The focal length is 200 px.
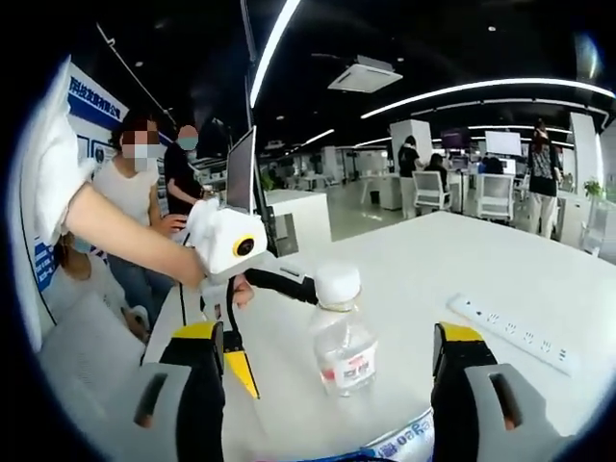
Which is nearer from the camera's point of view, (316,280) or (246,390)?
(316,280)

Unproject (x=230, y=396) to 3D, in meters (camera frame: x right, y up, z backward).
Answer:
(-0.124, -0.211, -0.183)

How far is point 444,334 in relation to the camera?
80mm

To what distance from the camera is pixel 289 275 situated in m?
0.24

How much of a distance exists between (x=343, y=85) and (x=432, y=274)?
3.44 metres

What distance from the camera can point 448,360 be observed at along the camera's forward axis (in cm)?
6.2

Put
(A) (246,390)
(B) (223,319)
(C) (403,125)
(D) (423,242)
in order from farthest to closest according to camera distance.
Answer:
(C) (403,125), (D) (423,242), (A) (246,390), (B) (223,319)

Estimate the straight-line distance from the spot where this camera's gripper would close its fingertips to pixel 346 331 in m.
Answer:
0.02

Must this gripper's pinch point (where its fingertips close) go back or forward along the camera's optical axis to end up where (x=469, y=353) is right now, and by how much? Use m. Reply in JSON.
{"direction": "back", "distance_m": 0.070}

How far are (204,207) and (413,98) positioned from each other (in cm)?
465.8

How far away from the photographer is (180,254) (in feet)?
0.69

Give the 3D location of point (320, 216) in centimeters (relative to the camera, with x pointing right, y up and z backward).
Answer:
(-4.3, 20.3, -206.2)

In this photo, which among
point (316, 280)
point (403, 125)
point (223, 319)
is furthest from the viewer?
point (403, 125)

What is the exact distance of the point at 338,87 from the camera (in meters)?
2.75

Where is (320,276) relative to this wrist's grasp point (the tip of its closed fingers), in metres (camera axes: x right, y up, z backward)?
(-0.014, 0.028, -0.009)

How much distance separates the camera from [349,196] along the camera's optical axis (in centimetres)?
515.6

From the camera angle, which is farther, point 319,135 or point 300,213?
point 319,135

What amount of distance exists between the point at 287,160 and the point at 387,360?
523.0cm

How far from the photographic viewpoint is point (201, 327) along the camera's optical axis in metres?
0.09

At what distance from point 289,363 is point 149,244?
0.25m

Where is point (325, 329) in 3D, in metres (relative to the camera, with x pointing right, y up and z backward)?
(0.001, -0.070, -0.141)

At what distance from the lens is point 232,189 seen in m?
0.64

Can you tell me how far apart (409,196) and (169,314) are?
3362 mm

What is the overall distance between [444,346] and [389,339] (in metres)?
0.22

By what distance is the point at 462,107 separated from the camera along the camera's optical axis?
352.6 cm

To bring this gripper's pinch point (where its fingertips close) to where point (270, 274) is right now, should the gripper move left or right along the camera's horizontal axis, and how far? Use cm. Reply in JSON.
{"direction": "left", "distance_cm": 7.6}
